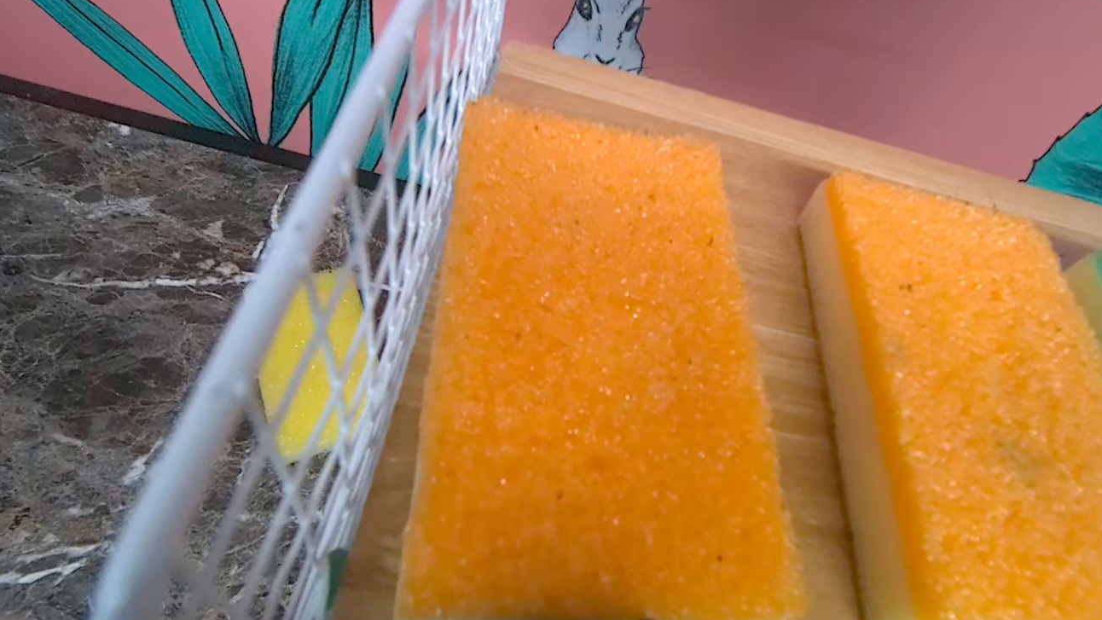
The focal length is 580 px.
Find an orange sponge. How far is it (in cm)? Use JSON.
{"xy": [595, 505], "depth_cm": 10.0}
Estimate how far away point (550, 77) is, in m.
0.192
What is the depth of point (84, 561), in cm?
29.8
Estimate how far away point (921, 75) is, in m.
0.406
